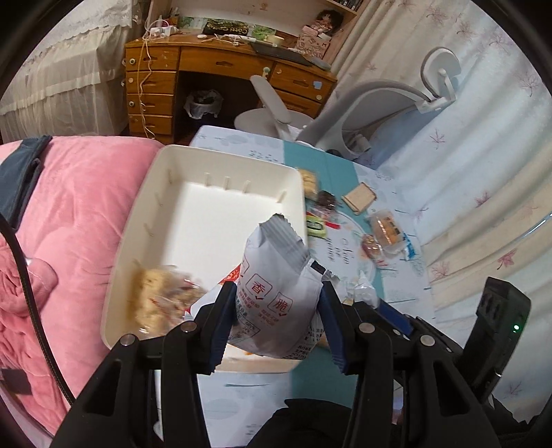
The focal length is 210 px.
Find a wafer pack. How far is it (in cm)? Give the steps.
Pixel: (359, 199)
Endpoints: (352, 189), (369, 207)
Size in the image = √((369 - 352)² + (207 - 189)²) = 25 px
Actual size ≈ 6.2 cm
Distance = focal length · actual size / size in the image = 210 · 6.2 / 25 = 52.1 cm
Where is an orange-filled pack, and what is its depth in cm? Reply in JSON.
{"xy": [386, 227], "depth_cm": 45.1}
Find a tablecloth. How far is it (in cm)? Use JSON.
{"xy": [397, 286], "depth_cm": 43.6}
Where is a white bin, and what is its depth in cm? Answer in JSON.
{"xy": [138, 221], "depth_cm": 25.4}
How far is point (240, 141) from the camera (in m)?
0.48
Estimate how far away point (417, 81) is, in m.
0.51
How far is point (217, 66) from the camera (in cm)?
79.8
